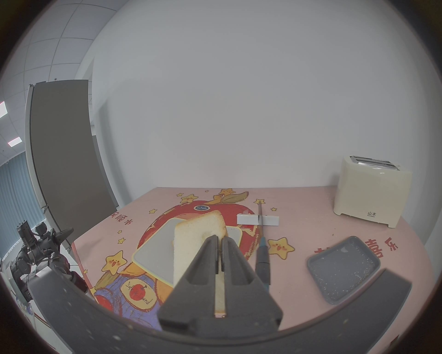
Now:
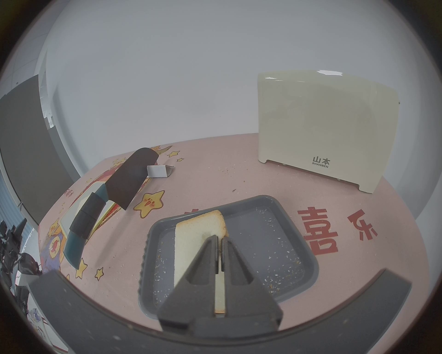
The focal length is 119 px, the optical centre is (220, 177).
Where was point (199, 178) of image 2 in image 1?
[305, 227]
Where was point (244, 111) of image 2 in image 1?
[311, 169]
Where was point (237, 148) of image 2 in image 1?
[314, 202]
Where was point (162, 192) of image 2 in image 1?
[284, 238]
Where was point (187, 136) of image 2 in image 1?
[261, 184]
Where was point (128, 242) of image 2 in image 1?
[285, 278]
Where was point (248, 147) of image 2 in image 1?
[320, 200]
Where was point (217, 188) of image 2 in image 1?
[322, 234]
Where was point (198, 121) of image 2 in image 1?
[274, 174]
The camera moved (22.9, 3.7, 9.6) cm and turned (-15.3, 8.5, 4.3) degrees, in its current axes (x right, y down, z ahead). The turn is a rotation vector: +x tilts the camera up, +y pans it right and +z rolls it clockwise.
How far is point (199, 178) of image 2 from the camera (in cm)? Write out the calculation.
Same point in image 1: (305, 227)
Lens distortion: too large to triangulate
Estimated depth ≈ 22.1 cm
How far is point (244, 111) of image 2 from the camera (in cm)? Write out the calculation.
Same point in image 1: (311, 169)
Lens distortion: too large to triangulate
Estimated depth ≈ 34.9 cm
